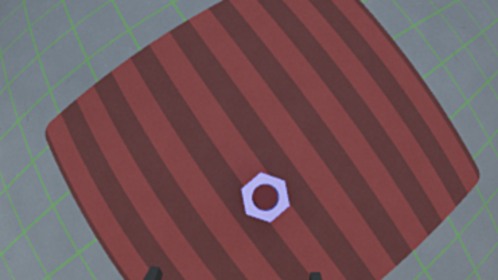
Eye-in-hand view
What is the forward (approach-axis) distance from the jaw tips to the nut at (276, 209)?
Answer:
5.5 centimeters.
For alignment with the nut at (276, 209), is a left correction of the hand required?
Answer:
Nope.
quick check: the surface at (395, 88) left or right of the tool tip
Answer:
Right.
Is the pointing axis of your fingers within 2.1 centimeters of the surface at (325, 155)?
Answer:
Nope.
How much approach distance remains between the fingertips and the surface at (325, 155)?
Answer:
9.0 centimeters.
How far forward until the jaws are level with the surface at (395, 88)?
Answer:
12.6 centimeters.
